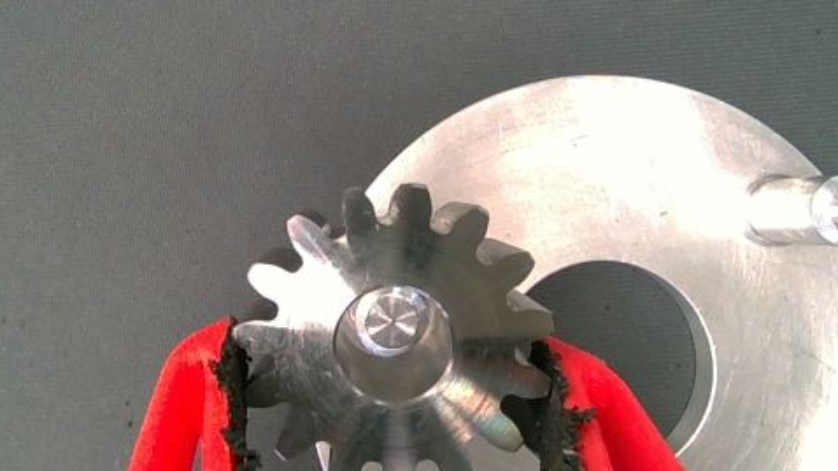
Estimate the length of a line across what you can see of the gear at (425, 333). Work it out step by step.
True span ~ 3.9 cm
Endpoints: (253, 376), (539, 305)
Span in the image = sqrt((539 - 253)**2 + (376 - 305)**2) = 295 px
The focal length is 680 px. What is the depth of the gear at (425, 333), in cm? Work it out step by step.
Depth = focal length * true span / span in the image = 680 * 3.9 / 295 = 9.0 cm
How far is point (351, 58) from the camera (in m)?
0.165
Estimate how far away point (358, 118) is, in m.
0.164
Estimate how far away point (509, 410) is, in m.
0.089
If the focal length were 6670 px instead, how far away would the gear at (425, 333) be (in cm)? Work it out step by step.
Depth = focal length * true span / span in the image = 6670 * 3.9 / 295 = 88.2 cm
